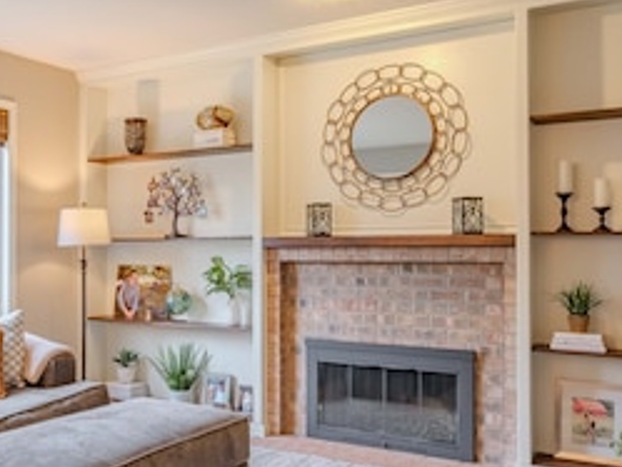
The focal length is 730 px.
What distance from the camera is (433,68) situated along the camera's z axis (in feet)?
14.5

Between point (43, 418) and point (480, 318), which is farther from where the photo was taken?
point (480, 318)

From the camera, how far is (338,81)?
4.65 meters

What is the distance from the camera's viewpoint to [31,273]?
4.76 meters

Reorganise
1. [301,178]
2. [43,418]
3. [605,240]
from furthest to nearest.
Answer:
1. [301,178]
2. [605,240]
3. [43,418]

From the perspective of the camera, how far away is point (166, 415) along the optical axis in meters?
3.01

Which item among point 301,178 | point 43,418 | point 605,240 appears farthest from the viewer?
point 301,178

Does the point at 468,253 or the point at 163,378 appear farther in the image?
the point at 163,378

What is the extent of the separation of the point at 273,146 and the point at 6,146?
177cm

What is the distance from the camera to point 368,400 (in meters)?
4.54

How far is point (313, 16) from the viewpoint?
13.9 ft

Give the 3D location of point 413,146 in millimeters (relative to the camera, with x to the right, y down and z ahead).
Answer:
(556, -508, 4438)

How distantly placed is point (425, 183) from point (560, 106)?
2.61ft

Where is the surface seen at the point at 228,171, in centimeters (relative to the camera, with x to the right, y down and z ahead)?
(-58, -42, 494)

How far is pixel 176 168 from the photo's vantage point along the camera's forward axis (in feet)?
16.7

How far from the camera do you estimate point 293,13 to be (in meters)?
4.16

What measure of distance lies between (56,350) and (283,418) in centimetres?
152

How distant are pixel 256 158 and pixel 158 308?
4.18 ft

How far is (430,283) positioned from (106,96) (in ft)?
8.97

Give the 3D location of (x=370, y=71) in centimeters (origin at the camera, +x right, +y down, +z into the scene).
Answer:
(33, -98, 456)

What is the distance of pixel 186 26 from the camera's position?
429 cm

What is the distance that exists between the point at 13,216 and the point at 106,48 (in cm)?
127
